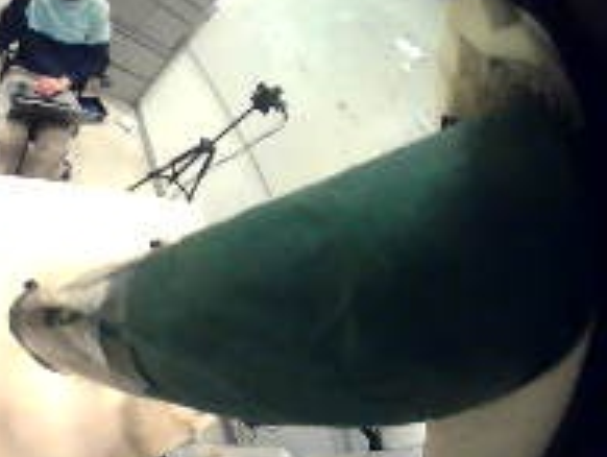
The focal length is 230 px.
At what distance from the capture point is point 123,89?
157.8cm

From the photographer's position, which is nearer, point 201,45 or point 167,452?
point 167,452

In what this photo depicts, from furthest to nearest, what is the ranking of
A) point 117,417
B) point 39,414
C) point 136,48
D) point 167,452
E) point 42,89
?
point 136,48 → point 42,89 → point 167,452 → point 117,417 → point 39,414

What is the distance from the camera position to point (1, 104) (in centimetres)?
28.0

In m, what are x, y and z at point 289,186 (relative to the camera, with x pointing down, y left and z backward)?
(-0.223, 0.068, -1.301)

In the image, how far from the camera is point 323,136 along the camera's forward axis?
4.077 ft

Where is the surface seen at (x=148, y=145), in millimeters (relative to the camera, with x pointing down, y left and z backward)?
(-784, 1277, -1693)

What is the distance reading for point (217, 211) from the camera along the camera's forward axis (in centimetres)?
144.5

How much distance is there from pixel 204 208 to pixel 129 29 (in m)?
1.638

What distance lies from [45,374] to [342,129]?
1425mm

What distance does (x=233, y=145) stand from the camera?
1398mm

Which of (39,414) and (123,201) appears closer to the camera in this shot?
(39,414)

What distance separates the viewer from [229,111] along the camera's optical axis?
144.0cm

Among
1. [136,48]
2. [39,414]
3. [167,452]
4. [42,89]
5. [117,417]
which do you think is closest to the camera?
[39,414]

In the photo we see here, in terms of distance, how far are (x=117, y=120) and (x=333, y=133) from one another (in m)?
1.858

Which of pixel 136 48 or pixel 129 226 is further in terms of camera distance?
pixel 136 48

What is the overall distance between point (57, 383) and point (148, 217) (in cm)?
55.8

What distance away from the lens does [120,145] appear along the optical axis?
1.478 metres

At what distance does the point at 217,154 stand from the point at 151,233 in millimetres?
952

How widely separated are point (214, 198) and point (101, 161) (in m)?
0.928

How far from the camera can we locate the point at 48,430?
151 millimetres

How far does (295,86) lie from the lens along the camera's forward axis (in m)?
1.291

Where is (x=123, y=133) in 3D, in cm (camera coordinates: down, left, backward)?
(-92.2, 148.3, -157.1)
